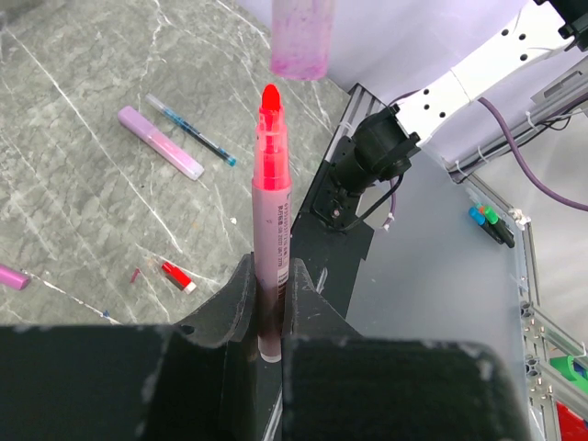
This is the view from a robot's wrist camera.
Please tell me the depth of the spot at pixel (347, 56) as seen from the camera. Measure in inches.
Roughly 29.1 in.

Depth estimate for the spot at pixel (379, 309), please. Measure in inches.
Its depth is about 20.2 in.

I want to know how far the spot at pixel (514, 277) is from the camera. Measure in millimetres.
756 mm from the camera.

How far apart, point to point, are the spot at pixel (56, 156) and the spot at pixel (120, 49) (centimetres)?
It comes to 19.8 cm.

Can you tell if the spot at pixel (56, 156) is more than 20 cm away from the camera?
yes

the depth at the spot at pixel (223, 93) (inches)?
Roughly 21.6 in from the viewpoint.

